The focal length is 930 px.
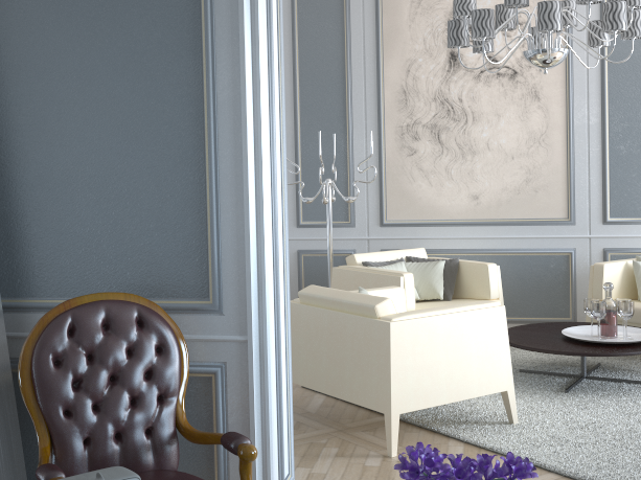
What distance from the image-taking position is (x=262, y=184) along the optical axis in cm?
283

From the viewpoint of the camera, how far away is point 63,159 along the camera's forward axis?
2.93 meters

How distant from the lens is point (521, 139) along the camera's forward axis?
6220mm

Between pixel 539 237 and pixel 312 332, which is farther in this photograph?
pixel 539 237

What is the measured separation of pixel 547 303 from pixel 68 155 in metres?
4.15

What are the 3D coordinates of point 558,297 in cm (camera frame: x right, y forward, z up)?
(159, 627, -38)

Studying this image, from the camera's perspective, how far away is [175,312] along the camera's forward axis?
9.50 ft

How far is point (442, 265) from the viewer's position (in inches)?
229

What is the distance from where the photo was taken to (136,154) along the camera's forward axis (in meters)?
2.88

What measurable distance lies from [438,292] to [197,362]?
120 inches

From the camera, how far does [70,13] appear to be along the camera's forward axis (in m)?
2.88

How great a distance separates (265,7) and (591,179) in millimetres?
3878

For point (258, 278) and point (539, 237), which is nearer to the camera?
point (258, 278)

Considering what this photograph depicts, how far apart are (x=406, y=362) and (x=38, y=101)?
71.7 inches

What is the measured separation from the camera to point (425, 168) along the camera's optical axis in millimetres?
6344

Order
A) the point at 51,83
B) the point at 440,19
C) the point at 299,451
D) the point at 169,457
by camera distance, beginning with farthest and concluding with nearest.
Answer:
the point at 440,19 → the point at 299,451 → the point at 51,83 → the point at 169,457

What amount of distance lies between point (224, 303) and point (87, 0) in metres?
1.05

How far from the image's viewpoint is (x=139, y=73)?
2856mm

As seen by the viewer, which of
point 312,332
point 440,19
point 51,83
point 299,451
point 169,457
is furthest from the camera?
point 440,19

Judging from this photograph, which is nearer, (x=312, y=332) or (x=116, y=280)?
(x=116, y=280)

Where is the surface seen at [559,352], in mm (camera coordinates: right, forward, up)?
(1176, 4637, -553)

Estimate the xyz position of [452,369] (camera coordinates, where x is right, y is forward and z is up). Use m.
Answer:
(0.56, 3.99, -0.55)

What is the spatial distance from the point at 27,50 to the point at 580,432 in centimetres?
275
